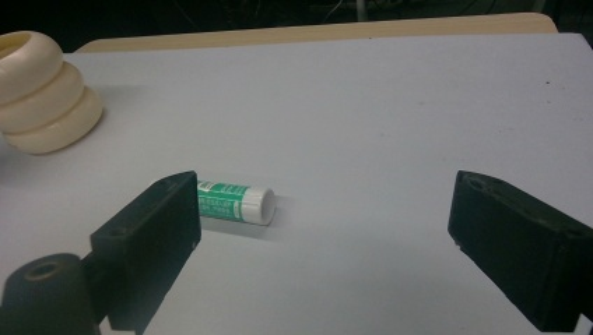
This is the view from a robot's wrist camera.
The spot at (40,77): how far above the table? 2.9 inches
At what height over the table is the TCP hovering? 3.6 inches
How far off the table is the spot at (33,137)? 1.0 inches
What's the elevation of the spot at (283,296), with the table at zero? 0.0 inches
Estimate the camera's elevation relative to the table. 7.1 inches
